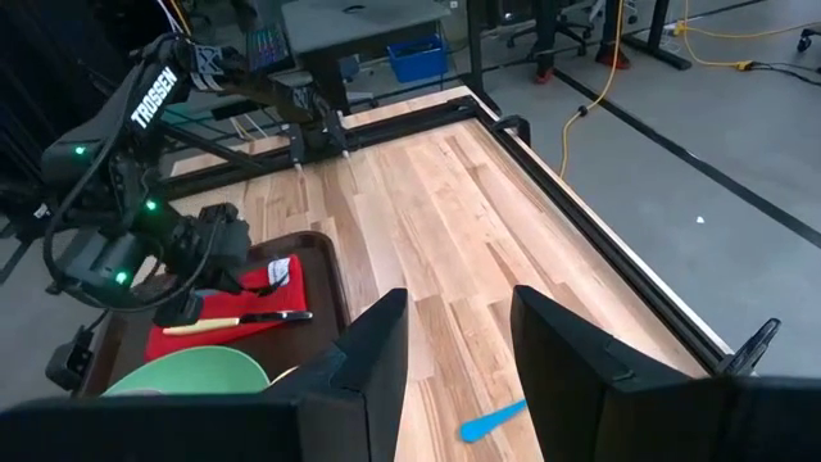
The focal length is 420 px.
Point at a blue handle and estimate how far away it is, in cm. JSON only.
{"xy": [475, 429], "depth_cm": 43.5}
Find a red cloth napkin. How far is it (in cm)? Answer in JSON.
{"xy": [223, 306], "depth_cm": 61.4}
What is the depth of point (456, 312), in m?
0.56
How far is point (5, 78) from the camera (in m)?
2.09
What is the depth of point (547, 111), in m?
2.65
